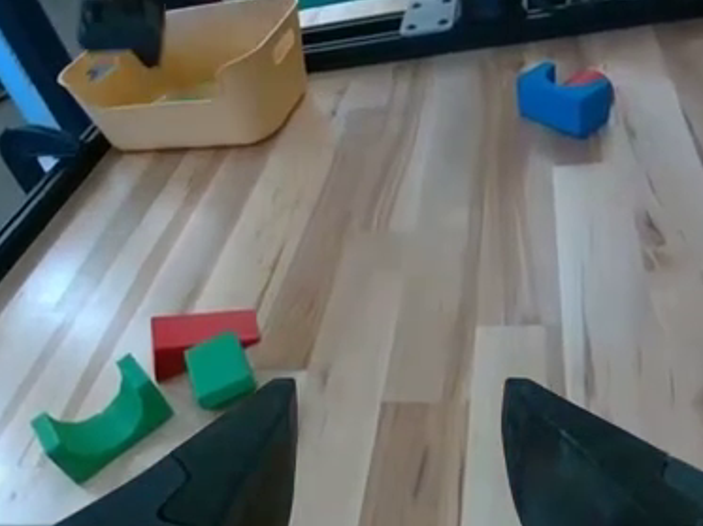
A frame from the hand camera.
Q: How far must the jaws travel forward to reach the level of the red block at <181, 332> (mm)?
A: 225 millimeters
Q: How far across, left or right, is the red block at <181, 332> from the jaws (mm)?
A: left: 107 millimeters
Q: Does the green cube at <219, 372> sit on the left-hand side of the gripper in this picture?
A: yes
Q: Along the approach direction, how far must the gripper still advance to reach the green cube at <219, 372> (mm)?
A: 188 millimeters
